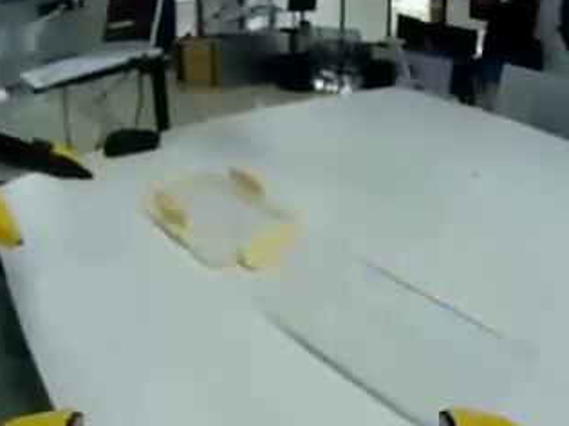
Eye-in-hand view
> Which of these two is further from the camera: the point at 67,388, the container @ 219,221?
the container @ 219,221
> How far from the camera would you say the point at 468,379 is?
about 222 mm
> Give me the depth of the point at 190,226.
about 387 mm
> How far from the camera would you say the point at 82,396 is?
about 199 mm
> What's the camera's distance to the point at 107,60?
about 680 mm
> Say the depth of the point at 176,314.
about 275 mm
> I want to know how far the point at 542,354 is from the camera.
about 235 mm
